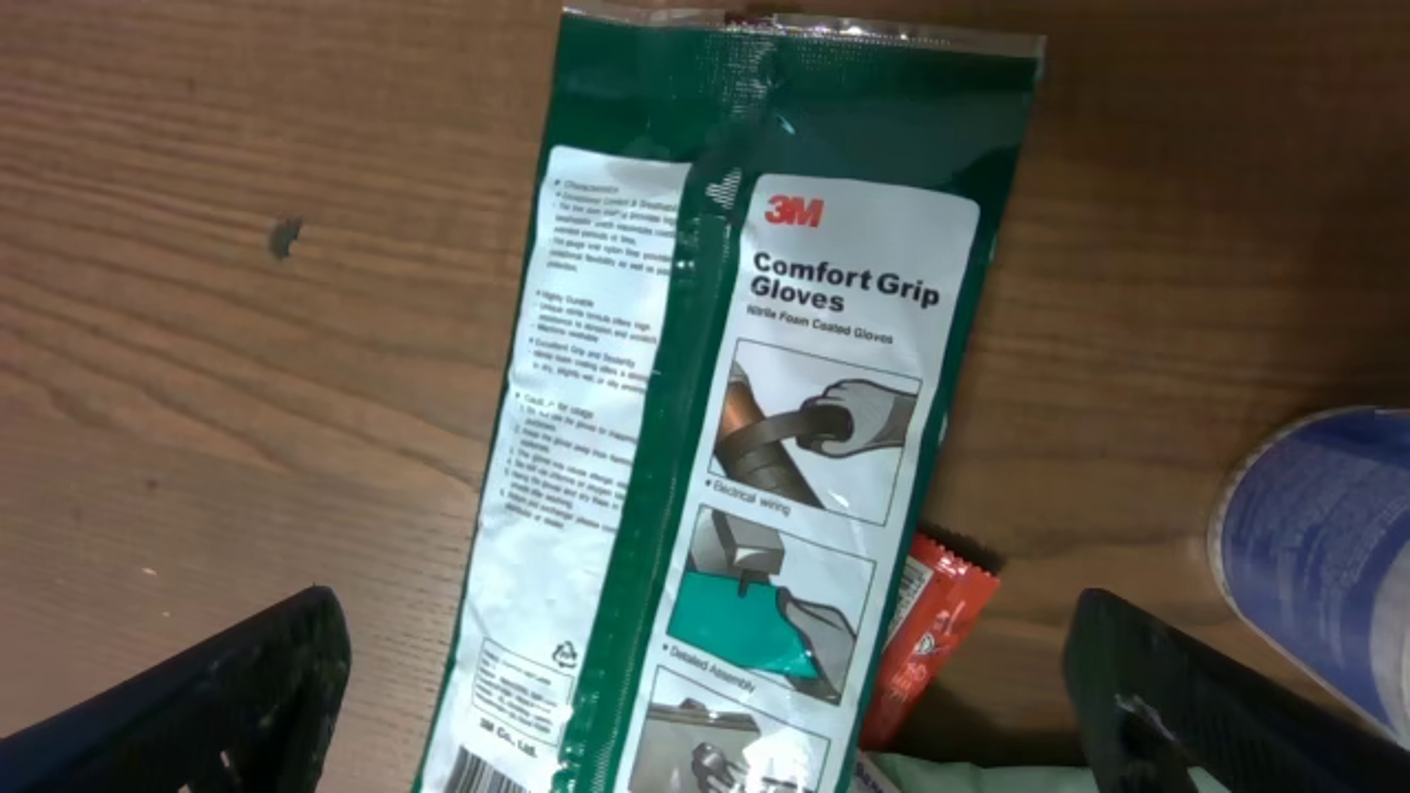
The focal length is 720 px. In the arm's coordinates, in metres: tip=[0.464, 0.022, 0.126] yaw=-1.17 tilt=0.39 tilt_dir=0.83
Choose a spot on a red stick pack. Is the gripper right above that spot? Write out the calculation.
Red stick pack: pixel (948, 587)
Going straight down, the gripper lands at: (762, 495)
Error right in the image ≈ 0.053 m
Error up in the image ≈ -0.030 m
Image right, in the arm's axes = (cos(yaw), sin(yaw)) = (cos(-1.17), sin(-1.17)) = (0.390, -0.921)
Image up, in the arm's axes = (-sin(yaw), cos(yaw)) = (0.921, 0.390)
Move = error right · image right + error up · image up = 0.053 · (0.390, -0.921) + (-0.030) · (0.921, 0.390) = (-0.007, -0.061) m
New position = tip + move = (0.464, 0.022) + (-0.007, -0.061) = (0.457, -0.039) m
Length of the move = √((-0.007)² + (-0.061)²) = 0.061 m
Lined up (within 0.02 m)? 0.061 ≥ 0.02, so no
